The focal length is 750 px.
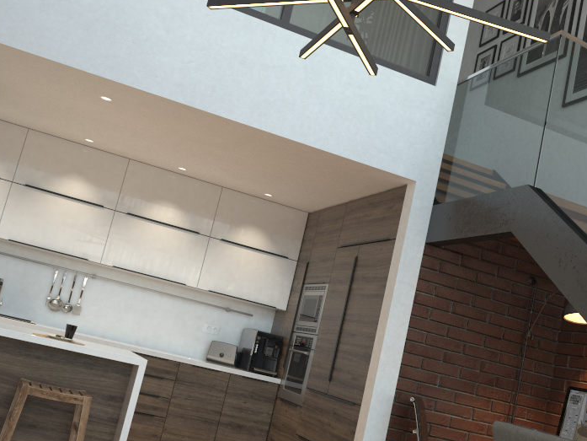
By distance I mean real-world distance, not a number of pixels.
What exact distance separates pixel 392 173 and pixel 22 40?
2.45 metres

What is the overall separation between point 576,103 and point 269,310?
3913 millimetres

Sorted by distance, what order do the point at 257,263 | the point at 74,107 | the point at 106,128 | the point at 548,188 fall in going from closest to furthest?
1. the point at 548,188
2. the point at 74,107
3. the point at 106,128
4. the point at 257,263

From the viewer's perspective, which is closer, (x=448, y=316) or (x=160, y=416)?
(x=448, y=316)

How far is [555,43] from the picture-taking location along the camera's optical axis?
4353 millimetres

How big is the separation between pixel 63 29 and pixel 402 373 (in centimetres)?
302

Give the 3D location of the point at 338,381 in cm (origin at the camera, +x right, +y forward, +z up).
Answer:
(32, 540, -116)

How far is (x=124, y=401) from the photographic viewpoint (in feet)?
14.8

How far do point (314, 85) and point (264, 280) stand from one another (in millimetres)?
2442

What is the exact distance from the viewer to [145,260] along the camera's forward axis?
6.51 m

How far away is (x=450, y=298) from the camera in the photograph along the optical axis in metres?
5.11

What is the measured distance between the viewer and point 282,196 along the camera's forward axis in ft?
21.6

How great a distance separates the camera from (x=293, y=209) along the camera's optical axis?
276 inches

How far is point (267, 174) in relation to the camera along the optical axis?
595cm

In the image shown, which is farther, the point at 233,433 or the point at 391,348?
the point at 233,433

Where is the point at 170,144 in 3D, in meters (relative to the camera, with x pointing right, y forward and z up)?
(-0.94, 5.70, 0.58)

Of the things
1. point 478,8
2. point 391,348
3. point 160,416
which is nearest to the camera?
point 391,348

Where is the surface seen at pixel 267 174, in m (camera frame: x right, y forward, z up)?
(-0.21, 5.95, 0.36)

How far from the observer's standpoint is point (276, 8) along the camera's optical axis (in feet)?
16.2

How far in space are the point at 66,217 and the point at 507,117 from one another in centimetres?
371

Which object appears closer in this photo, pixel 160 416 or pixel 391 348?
pixel 391 348

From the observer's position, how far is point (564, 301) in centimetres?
542

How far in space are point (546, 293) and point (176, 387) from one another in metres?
3.05
